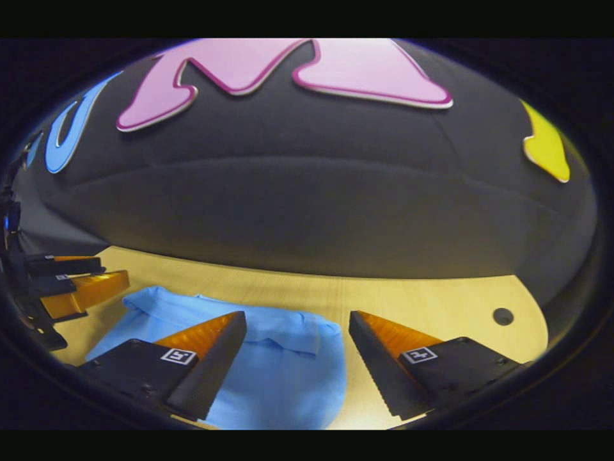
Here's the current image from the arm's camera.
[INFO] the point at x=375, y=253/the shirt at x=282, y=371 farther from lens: the point at x=375, y=253
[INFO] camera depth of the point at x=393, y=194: 211 millimeters
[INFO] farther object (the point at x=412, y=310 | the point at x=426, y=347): the point at x=412, y=310
